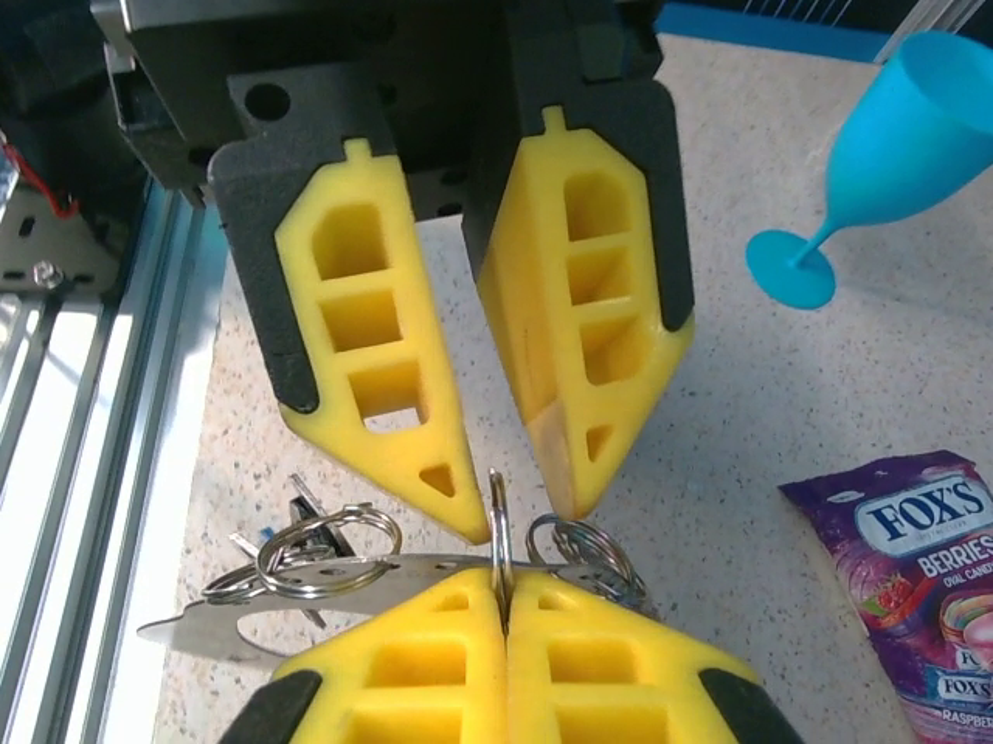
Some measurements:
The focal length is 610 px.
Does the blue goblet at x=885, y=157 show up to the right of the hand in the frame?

Yes

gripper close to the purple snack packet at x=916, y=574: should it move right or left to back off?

Left

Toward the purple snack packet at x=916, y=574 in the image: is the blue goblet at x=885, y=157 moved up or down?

Down

